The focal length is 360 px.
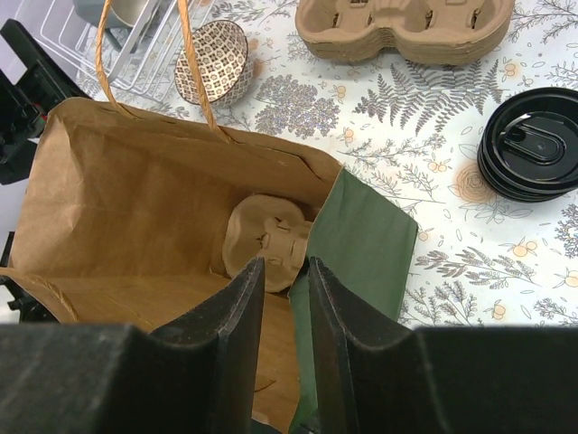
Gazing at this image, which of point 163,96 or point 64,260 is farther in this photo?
point 163,96

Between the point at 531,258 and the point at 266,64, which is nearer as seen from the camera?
the point at 531,258

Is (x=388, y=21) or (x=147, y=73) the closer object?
(x=388, y=21)

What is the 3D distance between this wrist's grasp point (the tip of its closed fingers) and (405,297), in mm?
267

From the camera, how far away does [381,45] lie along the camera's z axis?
0.381 m

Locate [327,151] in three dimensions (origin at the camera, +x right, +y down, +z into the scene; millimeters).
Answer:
(47, -86, 439)

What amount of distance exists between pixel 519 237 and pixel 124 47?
51.0cm

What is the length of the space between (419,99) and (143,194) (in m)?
0.311

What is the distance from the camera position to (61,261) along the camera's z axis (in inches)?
9.49

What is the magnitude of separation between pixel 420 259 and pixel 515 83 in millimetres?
205

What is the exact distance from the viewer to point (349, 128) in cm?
43.1

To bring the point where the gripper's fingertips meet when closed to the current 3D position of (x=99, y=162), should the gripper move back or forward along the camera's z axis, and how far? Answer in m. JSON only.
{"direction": "forward", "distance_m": 0.107}

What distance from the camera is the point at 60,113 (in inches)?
8.82

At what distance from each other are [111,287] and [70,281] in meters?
0.028

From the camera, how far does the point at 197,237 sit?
37.1cm

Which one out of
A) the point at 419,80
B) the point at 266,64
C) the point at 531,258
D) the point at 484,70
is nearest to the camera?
the point at 531,258

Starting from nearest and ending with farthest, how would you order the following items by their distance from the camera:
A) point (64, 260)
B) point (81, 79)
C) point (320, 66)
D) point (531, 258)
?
point (64, 260)
point (531, 258)
point (320, 66)
point (81, 79)

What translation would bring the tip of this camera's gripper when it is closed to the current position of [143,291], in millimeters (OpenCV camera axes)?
(-113, 36, 126)

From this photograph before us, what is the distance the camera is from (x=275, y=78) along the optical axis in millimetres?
486

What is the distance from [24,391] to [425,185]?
1.301 feet

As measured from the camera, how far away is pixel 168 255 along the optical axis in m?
0.339

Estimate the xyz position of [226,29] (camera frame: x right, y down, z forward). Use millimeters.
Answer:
(-84, -254, 468)

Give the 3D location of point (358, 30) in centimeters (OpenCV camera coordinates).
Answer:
(8.1, -22.0, 40.7)

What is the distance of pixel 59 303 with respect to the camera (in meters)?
0.204

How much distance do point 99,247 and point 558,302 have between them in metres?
0.399

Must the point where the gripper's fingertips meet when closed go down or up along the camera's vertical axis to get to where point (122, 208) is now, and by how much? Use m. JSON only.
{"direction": "up", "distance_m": 0.029}

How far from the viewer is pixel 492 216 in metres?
0.353
